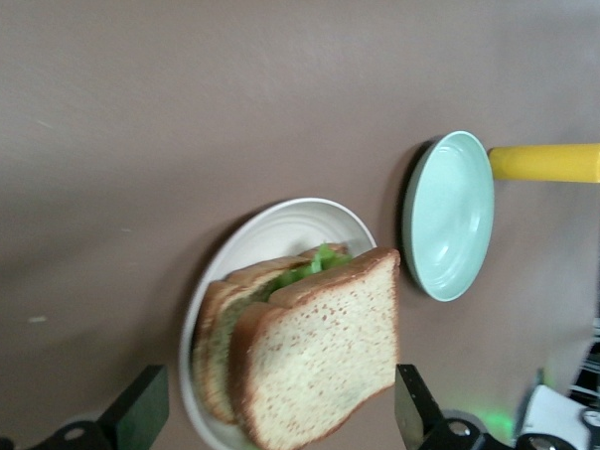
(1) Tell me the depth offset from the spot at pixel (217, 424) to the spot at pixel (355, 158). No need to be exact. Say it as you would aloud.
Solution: nine centimetres
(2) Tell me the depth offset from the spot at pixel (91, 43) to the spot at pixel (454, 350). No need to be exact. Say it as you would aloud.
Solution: thirty-four centimetres
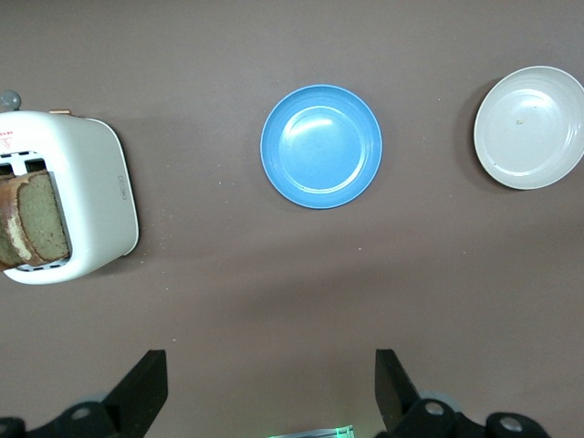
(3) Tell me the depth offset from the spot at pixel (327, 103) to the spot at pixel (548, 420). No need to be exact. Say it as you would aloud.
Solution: thirteen centimetres
